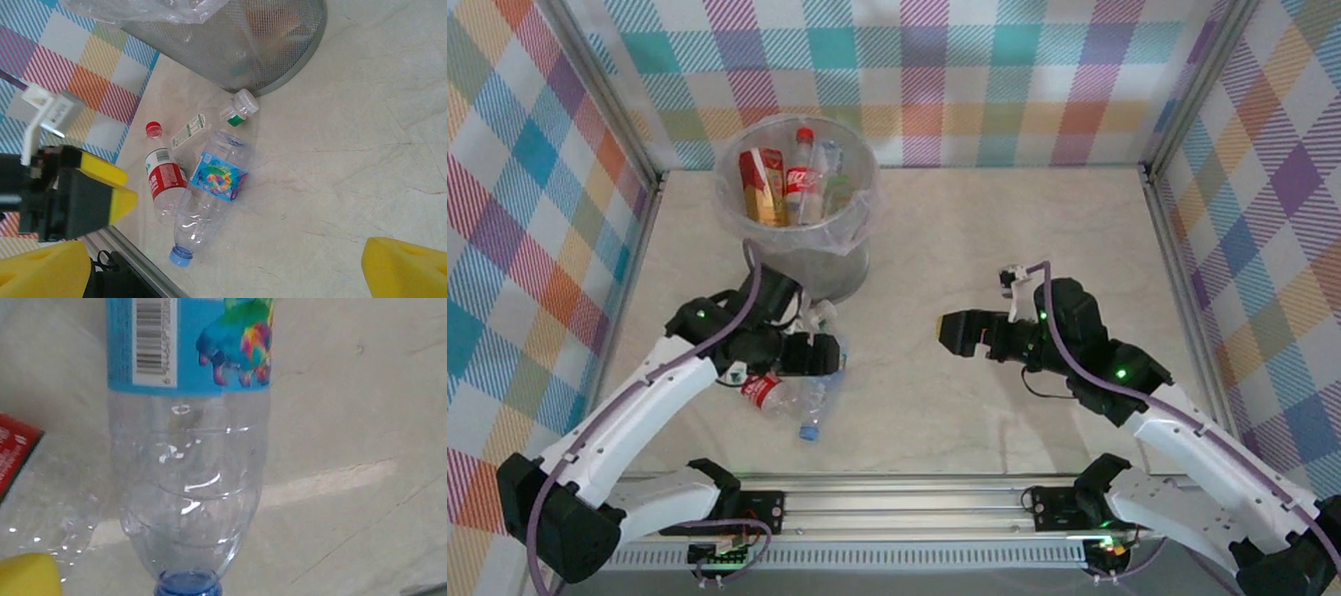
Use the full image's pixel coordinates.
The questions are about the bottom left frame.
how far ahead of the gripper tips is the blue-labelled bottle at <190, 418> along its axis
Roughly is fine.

8 centimetres.

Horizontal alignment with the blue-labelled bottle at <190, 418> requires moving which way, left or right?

Left.

